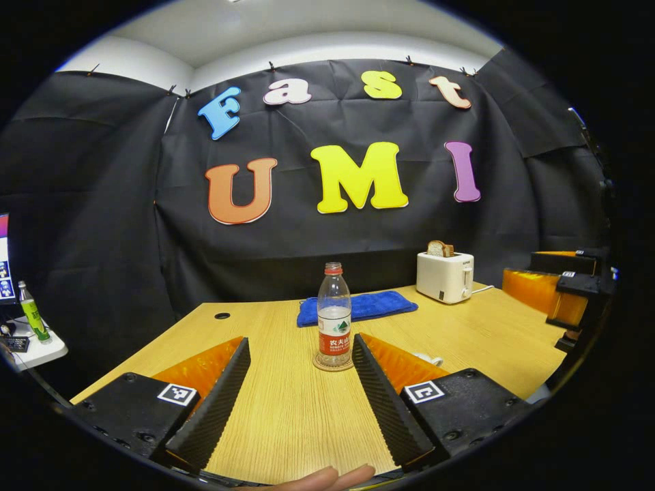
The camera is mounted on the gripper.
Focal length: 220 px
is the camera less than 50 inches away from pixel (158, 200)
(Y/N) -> Y
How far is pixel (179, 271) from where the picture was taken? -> 71.9 centimetres
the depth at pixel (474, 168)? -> 69.8 centimetres
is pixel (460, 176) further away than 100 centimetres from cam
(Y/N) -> N
